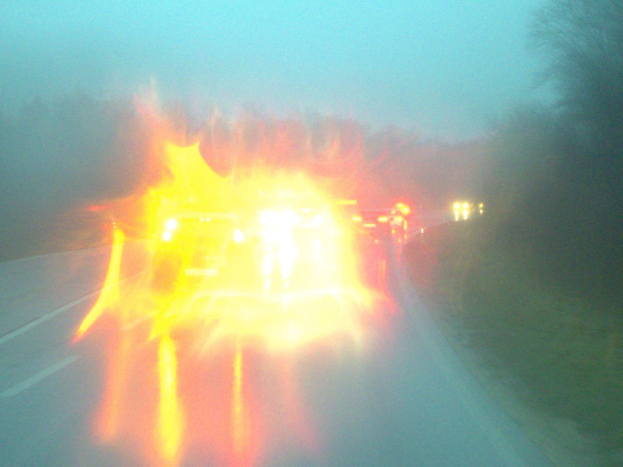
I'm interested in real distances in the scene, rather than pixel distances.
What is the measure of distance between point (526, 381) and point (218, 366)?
9.02 m

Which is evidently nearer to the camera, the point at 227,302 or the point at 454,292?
the point at 227,302

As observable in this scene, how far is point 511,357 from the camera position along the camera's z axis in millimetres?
14637

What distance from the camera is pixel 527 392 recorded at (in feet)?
38.2

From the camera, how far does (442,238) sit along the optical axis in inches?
2197

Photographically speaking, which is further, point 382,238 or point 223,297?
point 382,238

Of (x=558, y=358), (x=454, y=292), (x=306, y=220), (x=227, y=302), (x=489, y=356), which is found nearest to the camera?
(x=558, y=358)

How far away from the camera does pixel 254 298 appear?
21.1m

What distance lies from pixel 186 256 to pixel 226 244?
647mm

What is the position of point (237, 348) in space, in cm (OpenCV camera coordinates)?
(-116, 177, 2092)

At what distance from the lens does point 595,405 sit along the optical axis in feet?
35.6

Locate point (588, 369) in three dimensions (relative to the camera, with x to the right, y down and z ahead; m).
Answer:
(2.68, 1.31, 13.03)

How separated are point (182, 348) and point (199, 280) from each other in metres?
1.08

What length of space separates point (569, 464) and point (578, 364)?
189 inches

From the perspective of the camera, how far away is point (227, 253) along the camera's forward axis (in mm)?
20982

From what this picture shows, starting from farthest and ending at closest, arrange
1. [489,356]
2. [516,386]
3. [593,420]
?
1. [489,356]
2. [516,386]
3. [593,420]

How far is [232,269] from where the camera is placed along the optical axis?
21.0 m

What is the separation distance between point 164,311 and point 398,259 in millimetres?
36889

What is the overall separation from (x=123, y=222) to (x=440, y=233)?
13.4m

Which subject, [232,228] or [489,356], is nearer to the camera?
[489,356]

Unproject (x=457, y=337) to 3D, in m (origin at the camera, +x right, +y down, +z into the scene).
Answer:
(1.85, 1.31, 17.08)

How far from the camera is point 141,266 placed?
819 inches

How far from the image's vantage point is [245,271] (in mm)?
21042
